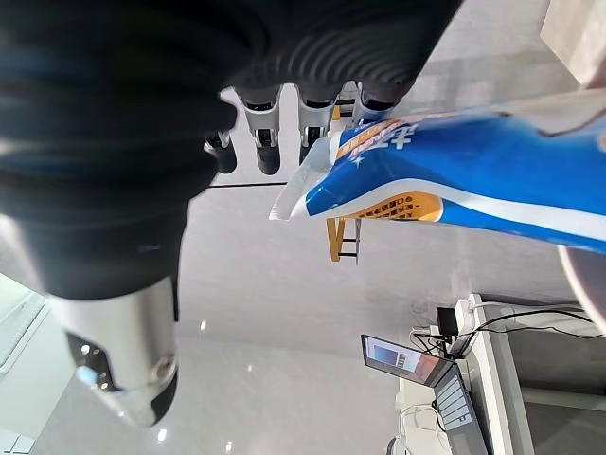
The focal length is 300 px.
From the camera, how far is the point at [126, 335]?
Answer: Roughly 8.8 cm.
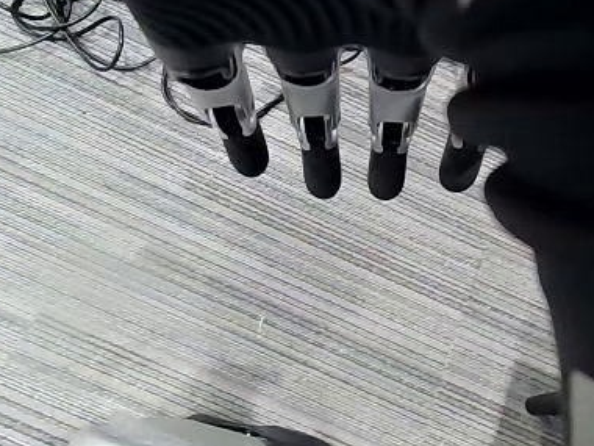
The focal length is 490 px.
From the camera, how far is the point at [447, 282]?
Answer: Roughly 56.8 cm.
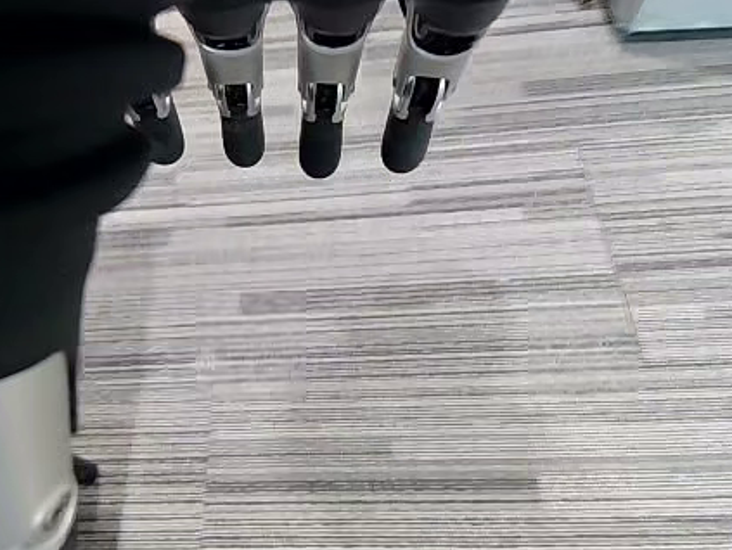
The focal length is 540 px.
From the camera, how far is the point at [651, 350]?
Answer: Roughly 60.7 cm.
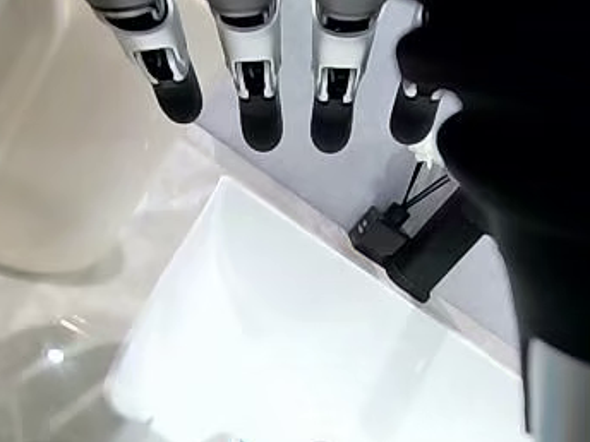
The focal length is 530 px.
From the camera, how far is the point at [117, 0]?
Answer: Roughly 9.6 cm.
